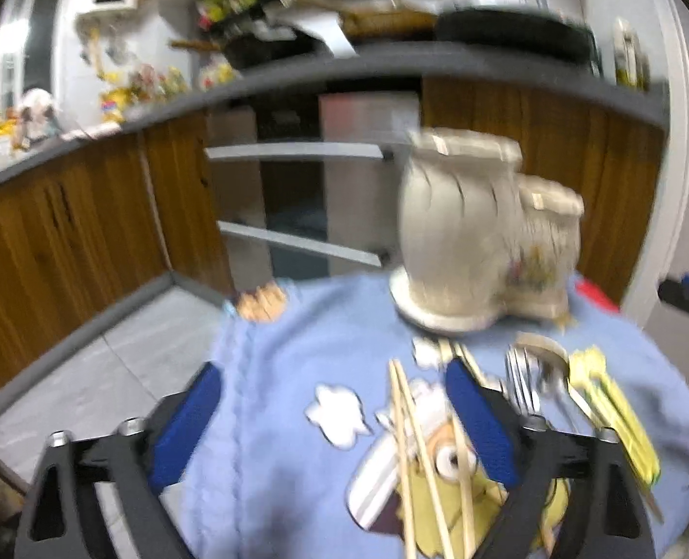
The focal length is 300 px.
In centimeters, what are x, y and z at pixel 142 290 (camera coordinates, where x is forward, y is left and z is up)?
(109.4, 87.6, -4.6)

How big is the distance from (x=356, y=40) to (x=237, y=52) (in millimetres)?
394

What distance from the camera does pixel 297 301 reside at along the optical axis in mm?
266

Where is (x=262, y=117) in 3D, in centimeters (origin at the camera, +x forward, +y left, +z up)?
(59.5, 18.4, 37.1)

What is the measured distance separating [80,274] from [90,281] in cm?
5.9

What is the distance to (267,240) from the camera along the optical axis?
2.314 ft

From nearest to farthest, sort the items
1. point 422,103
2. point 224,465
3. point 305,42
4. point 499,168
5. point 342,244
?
1. point 224,465
2. point 499,168
3. point 422,103
4. point 342,244
5. point 305,42

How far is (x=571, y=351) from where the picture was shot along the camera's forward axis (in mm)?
206

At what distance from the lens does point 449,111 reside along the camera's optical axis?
414mm

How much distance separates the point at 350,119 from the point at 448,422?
52.0 centimetres

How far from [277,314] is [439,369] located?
139mm

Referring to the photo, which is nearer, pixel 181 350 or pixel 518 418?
pixel 518 418

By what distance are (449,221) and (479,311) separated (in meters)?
0.086

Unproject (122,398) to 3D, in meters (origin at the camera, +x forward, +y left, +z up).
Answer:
(0.699, 0.698, -0.374)

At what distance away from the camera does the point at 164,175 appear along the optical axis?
89.8 centimetres

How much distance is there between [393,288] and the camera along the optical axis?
26.1 cm

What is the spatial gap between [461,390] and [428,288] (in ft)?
0.440

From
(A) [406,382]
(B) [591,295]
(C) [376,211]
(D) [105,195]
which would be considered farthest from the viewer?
(D) [105,195]

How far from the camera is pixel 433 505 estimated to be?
12.0cm

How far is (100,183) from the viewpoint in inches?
31.23

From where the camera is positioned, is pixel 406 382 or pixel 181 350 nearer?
pixel 406 382

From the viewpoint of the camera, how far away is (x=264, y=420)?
16.7 cm
